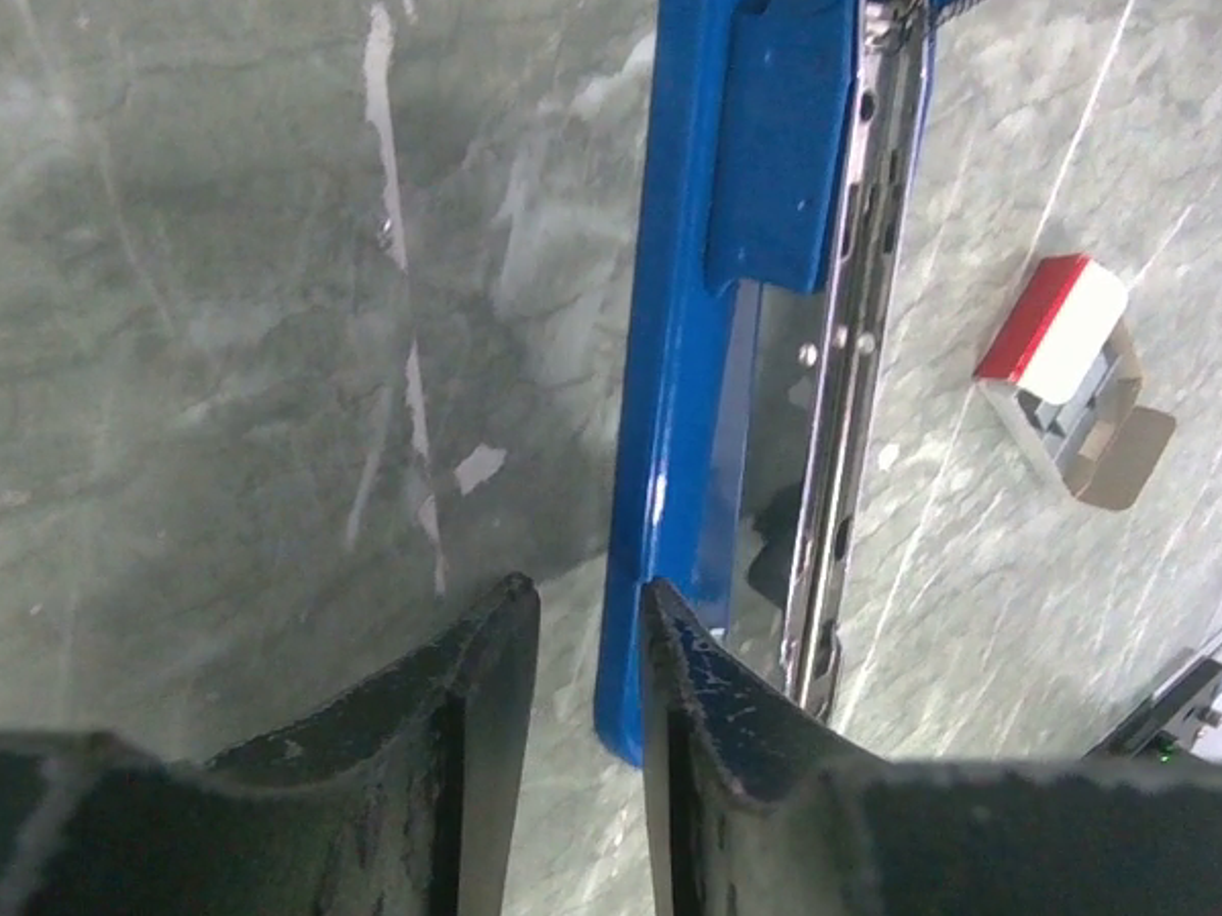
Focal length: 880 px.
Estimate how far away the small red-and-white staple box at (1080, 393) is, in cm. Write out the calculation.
True span ≈ 4.4 cm
Edges: (1036, 468), (1123, 322)
Span in the image = √((1123 − 1036)² + (468 − 322)²) = 170 px
Distance from the camera = focal length × true span / span in the image = 880 × 4.4 / 170 = 22.8 cm
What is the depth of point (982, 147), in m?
0.187
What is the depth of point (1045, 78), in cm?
19.2
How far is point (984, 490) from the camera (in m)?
0.247
